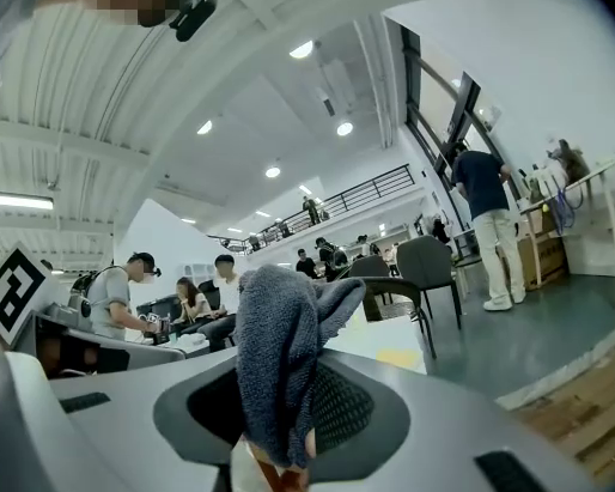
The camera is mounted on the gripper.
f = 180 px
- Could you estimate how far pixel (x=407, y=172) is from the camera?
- 567.5 cm.
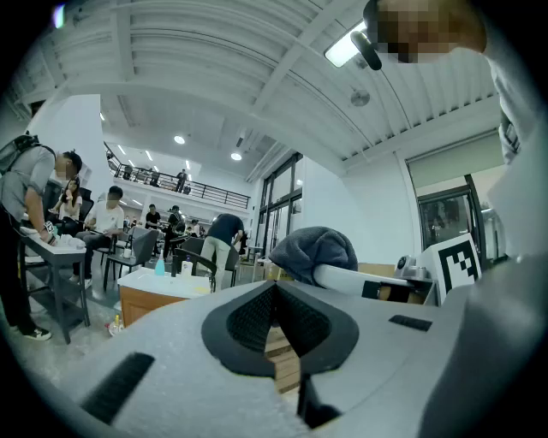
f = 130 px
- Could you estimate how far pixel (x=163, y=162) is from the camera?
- 486.5 cm.
